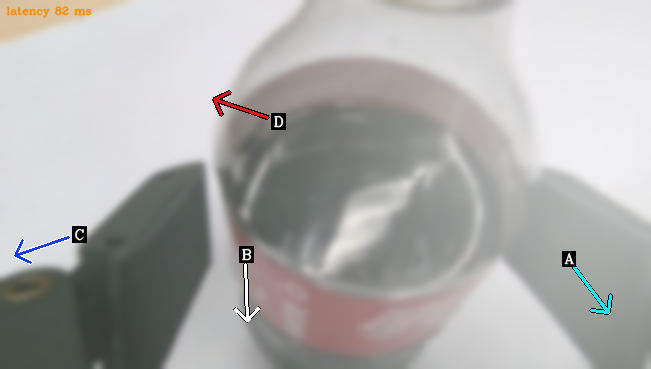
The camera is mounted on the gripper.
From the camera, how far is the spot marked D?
0.232m
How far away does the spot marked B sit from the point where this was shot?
0.158m
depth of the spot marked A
0.079m
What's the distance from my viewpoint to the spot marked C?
0.174m
